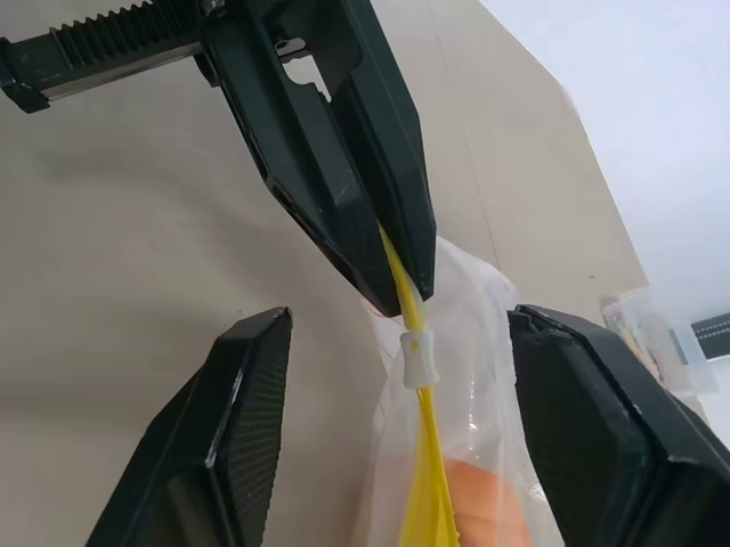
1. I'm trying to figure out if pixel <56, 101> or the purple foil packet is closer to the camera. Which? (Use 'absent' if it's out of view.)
absent
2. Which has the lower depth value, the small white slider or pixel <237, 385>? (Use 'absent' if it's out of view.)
pixel <237, 385>
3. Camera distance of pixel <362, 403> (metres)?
0.172 meters
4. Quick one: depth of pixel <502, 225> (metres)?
0.353 meters
